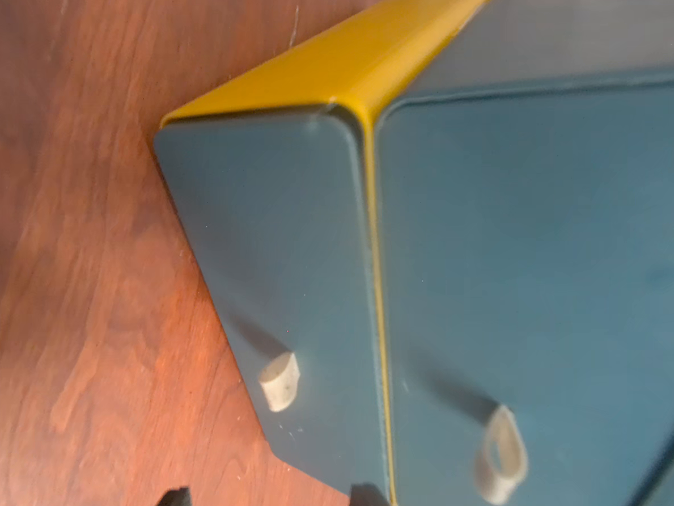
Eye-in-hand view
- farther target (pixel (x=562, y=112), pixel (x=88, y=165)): pixel (x=88, y=165)
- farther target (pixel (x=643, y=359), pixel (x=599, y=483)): pixel (x=599, y=483)
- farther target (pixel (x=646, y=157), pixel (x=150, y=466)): pixel (x=150, y=466)
